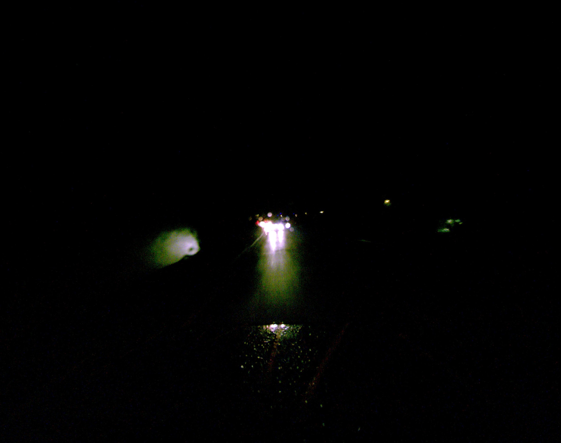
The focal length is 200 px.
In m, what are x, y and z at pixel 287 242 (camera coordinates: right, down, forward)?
(0.47, 1.41, 15.04)

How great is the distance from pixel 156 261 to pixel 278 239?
1255cm

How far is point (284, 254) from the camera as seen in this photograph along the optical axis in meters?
10.0

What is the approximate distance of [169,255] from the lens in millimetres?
6807

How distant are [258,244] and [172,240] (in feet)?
24.5

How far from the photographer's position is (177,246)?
7670 millimetres

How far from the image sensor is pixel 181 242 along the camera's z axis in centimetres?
812

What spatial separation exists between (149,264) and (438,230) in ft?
250

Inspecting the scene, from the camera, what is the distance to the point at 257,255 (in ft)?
32.4

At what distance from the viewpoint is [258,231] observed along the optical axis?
29.6 m

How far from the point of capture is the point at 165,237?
678cm

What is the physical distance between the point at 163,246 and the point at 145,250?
1051mm

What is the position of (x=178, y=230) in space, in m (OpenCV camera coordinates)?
(-4.12, 0.26, 7.86)

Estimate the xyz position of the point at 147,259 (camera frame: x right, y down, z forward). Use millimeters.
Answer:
(-3786, 1010, 5567)

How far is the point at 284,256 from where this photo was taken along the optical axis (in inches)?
371

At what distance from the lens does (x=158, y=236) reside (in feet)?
20.8
